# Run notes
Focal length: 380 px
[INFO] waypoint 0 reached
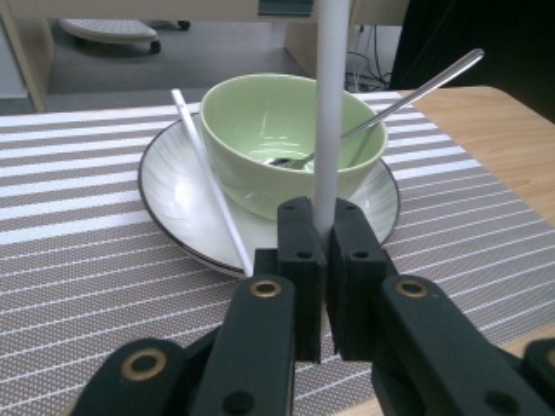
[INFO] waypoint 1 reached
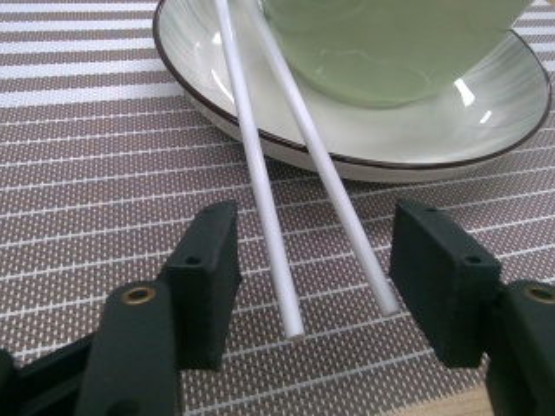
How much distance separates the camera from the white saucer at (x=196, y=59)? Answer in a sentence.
The distance from the camera to the white saucer at (x=196, y=59) is 180 mm.
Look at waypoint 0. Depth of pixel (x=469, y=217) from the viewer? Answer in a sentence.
The distance from the camera to pixel (x=469, y=217) is 307 mm.
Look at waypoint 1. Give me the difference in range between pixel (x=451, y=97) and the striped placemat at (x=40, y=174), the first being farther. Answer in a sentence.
Along the viewing axis, pixel (x=451, y=97) lies beyond the striped placemat at (x=40, y=174) by 43 mm.
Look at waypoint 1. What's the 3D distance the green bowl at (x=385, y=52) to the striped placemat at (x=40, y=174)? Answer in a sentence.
From the green bowl at (x=385, y=52) to the striped placemat at (x=40, y=174) it is 139 mm.
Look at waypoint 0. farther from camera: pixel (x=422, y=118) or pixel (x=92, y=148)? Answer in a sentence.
Of pixel (x=422, y=118) and pixel (x=92, y=148), the camera is farther from pixel (x=422, y=118).
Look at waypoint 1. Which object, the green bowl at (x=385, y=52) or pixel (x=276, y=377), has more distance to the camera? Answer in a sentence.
Of the green bowl at (x=385, y=52) and pixel (x=276, y=377), the more distant from the viewpoint is the green bowl at (x=385, y=52).
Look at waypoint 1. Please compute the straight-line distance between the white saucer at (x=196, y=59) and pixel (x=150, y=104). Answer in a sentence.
A string stretched from the white saucer at (x=196, y=59) to pixel (x=150, y=104) would measure 31 mm.
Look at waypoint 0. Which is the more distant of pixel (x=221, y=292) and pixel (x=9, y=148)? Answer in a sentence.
When pixel (x=221, y=292) and pixel (x=9, y=148) are compared by camera distance, the farther is pixel (x=9, y=148).
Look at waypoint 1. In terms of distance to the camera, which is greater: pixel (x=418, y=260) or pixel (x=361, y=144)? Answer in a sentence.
Between pixel (x=418, y=260) and pixel (x=361, y=144), the one lying at greater depth is pixel (x=361, y=144).
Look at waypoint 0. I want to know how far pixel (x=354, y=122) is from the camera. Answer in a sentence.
Seen from the camera, pixel (x=354, y=122) lies at a depth of 273 mm.
